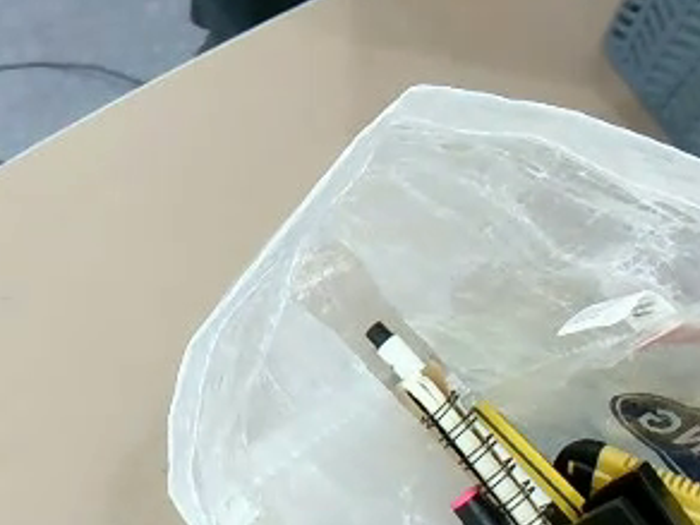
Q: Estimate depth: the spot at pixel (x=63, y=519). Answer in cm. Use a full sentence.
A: Seen from the camera, the spot at pixel (x=63, y=519) lies at a depth of 34.9 centimeters.
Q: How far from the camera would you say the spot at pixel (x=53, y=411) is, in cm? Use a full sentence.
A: The spot at pixel (x=53, y=411) appears at a camera distance of 36.5 centimeters.
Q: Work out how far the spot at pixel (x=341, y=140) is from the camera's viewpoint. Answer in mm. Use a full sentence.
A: The camera is separated from the spot at pixel (x=341, y=140) by 424 millimeters.
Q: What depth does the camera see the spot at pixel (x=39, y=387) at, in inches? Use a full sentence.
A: Looking through the camera, the spot at pixel (x=39, y=387) is about 14.5 inches away.
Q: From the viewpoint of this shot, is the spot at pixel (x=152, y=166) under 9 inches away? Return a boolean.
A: False
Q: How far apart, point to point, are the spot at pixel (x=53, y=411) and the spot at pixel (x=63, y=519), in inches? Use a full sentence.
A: The 3D distance between the spot at pixel (x=53, y=411) and the spot at pixel (x=63, y=519) comes to 1.9 inches.
